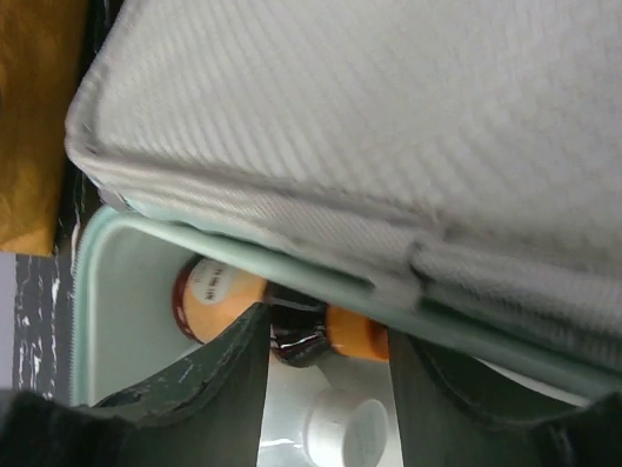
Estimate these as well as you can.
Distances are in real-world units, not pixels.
The point at (152, 154) from the point at (17, 233), distance? Answer in a sentence.
The distance is about 34.7 centimetres.
The point at (300, 402) from the point at (339, 293), distance? Answer in a sentence.
The distance is about 7.5 centimetres.
The point at (111, 101) from the point at (202, 26), distance? Answer in a sentence.
The distance is about 3.6 centimetres.
Estimate the distance from the camera to the point at (278, 446). Tell me briefly.
Close to 16.0 centimetres.
In this image, which is closer: the point at (339, 293) or the point at (202, 26)? Tell me briefly.
the point at (339, 293)
From the camera's point of view, which is nearer: the point at (300, 402) or the point at (17, 233)? Tell me briefly.
The point at (300, 402), by the look of it.
Camera distance of the point at (152, 154)? Tell me briefly.
Close to 12.2 centimetres.
